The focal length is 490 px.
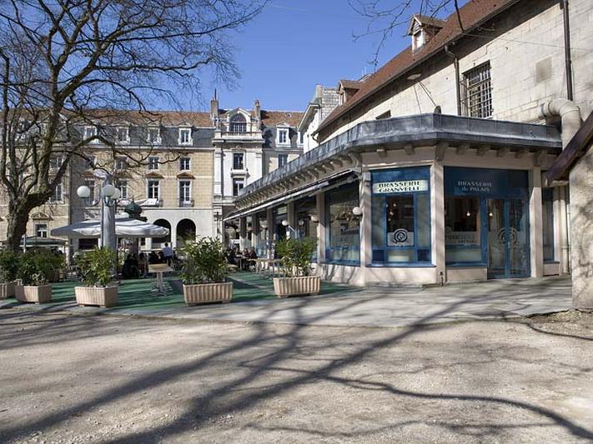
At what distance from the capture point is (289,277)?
12.1 metres

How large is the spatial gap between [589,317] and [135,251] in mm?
18626

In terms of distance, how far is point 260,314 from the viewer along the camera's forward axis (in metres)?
9.72

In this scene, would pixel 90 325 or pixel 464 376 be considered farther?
pixel 90 325

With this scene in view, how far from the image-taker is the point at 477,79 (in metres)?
18.1

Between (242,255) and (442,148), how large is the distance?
14.4m

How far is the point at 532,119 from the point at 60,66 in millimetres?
14275

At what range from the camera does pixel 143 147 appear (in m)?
43.5

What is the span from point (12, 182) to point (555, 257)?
60.5 feet

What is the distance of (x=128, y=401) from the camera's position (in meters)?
4.62

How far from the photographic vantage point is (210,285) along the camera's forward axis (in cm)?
1120

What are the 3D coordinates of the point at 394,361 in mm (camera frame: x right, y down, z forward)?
(1153, 1654, 5821)

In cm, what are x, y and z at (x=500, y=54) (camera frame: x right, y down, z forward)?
(690, -568, 1669)

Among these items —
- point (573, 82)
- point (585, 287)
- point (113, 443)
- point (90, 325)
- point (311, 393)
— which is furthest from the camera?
point (573, 82)

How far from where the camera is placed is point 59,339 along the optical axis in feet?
26.5

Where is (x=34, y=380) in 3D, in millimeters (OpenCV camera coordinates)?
(-2901, 1756, 5486)

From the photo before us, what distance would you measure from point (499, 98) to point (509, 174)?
12.2 ft

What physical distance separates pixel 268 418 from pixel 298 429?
0.35 meters

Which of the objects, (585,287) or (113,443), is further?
(585,287)

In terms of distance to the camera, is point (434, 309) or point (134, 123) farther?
point (134, 123)

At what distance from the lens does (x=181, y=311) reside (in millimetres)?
10405

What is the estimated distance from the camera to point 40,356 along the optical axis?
677 centimetres

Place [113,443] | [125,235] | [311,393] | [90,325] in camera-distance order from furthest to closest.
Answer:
[125,235]
[90,325]
[311,393]
[113,443]
